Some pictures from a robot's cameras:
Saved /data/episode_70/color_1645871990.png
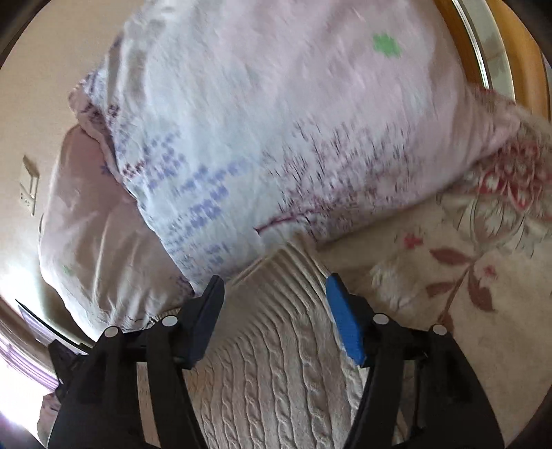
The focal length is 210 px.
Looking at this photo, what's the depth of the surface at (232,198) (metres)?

0.162 m

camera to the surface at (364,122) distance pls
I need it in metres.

0.117 m

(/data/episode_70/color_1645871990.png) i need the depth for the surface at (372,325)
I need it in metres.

0.072 m

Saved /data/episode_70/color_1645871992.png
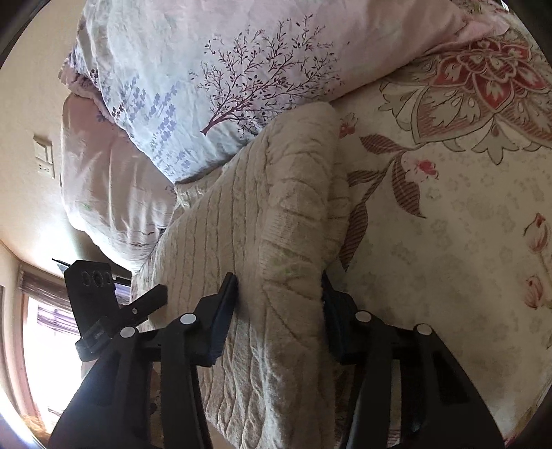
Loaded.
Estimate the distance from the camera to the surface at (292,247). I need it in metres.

0.091 m

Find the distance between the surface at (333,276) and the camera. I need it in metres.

0.116 m

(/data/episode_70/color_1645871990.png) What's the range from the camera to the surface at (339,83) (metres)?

0.110 m

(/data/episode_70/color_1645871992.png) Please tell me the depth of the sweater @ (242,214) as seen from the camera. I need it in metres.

0.126 m

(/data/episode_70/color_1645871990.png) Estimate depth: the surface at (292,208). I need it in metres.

0.156 m

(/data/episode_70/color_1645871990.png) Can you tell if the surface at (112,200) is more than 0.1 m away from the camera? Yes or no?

yes

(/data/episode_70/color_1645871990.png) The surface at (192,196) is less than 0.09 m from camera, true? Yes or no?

no

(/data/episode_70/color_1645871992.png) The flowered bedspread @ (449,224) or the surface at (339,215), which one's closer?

the flowered bedspread @ (449,224)

